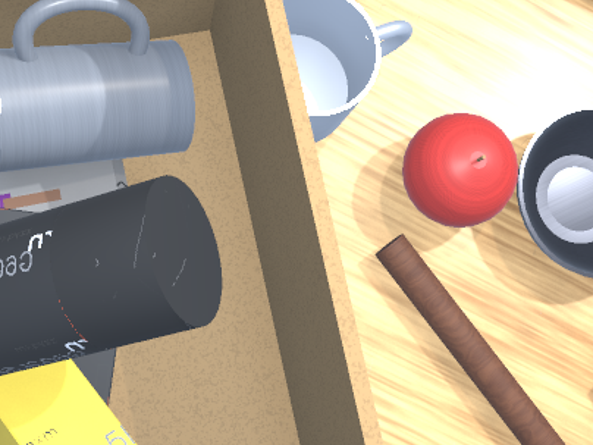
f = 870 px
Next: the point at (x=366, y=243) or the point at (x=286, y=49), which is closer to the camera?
point at (x=286, y=49)
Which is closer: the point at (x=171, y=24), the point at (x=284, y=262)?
point at (x=284, y=262)
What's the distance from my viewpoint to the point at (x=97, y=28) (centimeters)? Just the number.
56.9
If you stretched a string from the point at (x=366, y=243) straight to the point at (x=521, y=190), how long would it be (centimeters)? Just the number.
11.4
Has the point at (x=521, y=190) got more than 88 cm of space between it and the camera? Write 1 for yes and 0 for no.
0
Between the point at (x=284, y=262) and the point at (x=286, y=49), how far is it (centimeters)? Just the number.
14.4
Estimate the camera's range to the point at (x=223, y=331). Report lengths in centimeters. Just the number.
59.5
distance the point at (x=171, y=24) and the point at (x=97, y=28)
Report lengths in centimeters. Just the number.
5.0
